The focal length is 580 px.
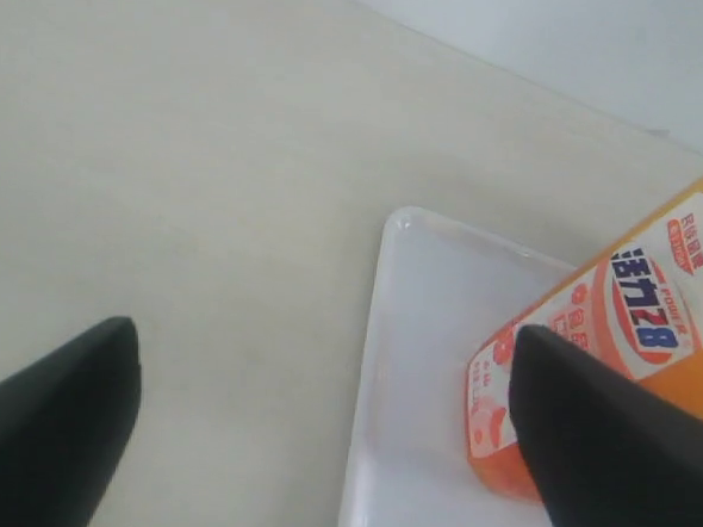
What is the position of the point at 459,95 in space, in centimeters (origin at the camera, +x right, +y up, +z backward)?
(10.7, 16.6, -57.5)

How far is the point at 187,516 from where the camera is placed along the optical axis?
0.284 metres

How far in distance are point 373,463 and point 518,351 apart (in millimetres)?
226

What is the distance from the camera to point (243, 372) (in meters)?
0.333

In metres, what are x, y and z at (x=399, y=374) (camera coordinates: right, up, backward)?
(0.030, -0.068, -0.366)

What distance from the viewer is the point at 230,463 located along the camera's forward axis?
304mm

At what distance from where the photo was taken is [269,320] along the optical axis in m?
0.358

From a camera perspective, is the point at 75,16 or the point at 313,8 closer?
the point at 75,16

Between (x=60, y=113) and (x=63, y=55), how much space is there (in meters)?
0.061

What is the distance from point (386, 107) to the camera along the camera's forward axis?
523mm

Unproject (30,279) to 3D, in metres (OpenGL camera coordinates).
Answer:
(-0.175, -0.009, -0.321)

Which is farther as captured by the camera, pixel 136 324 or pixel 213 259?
pixel 213 259

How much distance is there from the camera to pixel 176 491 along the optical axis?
28.8cm

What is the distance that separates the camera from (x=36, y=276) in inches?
12.72

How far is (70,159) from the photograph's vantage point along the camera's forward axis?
37.3cm

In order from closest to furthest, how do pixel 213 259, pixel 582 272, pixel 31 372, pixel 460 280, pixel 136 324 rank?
pixel 31 372, pixel 582 272, pixel 136 324, pixel 213 259, pixel 460 280

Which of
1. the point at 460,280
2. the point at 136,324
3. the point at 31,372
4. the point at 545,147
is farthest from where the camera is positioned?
the point at 545,147

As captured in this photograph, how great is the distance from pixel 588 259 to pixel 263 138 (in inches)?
11.13

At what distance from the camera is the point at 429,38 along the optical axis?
2.029 ft

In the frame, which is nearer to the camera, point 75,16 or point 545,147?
point 75,16

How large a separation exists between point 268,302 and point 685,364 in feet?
0.741

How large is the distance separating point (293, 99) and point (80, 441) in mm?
423
